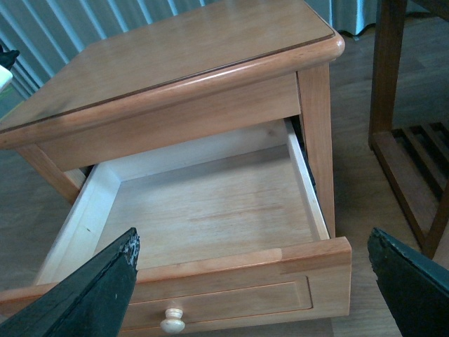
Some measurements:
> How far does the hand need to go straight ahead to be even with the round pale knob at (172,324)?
3.7 inches forward.
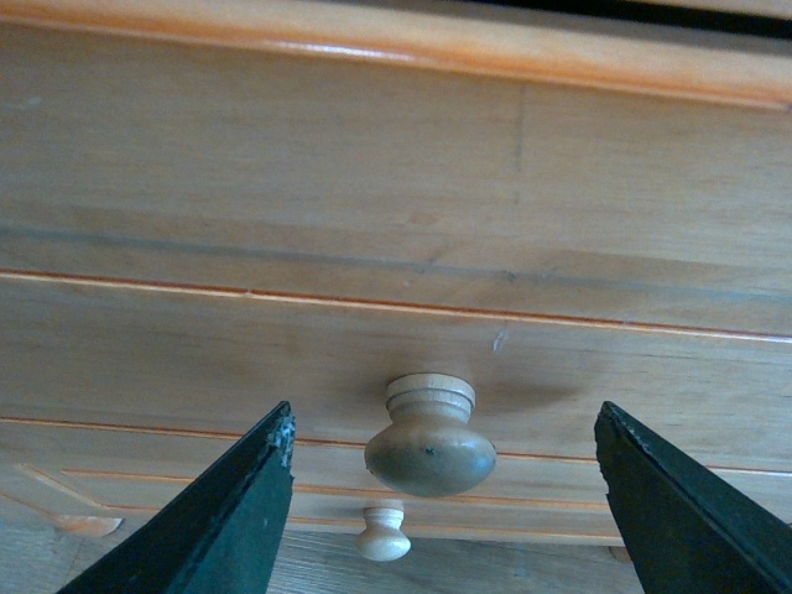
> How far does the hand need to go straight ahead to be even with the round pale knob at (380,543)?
2.2 inches forward.
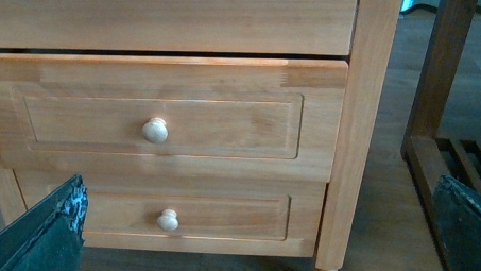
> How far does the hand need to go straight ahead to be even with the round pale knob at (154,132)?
11.3 inches forward.
